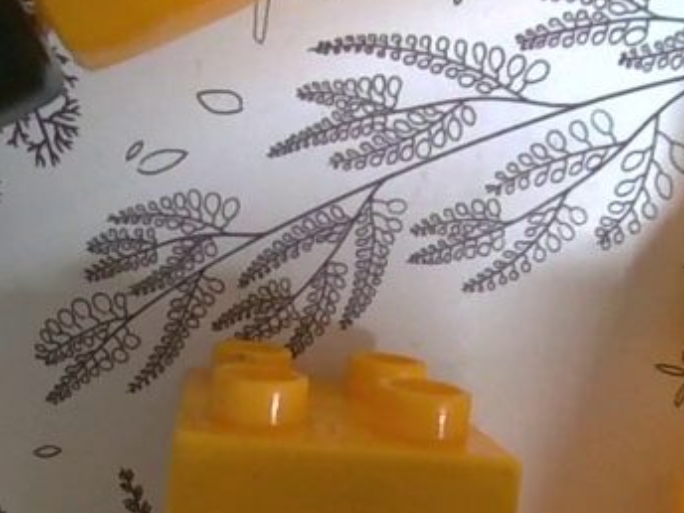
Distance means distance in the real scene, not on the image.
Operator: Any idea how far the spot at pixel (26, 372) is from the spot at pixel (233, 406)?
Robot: 4 centimeters
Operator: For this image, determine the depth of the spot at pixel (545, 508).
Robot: 10 centimeters
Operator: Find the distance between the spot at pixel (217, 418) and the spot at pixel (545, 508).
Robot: 5 centimeters
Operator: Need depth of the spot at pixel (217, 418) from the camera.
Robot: 7 centimeters
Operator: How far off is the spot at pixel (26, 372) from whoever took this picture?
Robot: 9 centimeters
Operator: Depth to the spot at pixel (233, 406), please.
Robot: 7 centimeters
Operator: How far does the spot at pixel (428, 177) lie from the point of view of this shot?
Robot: 10 centimeters
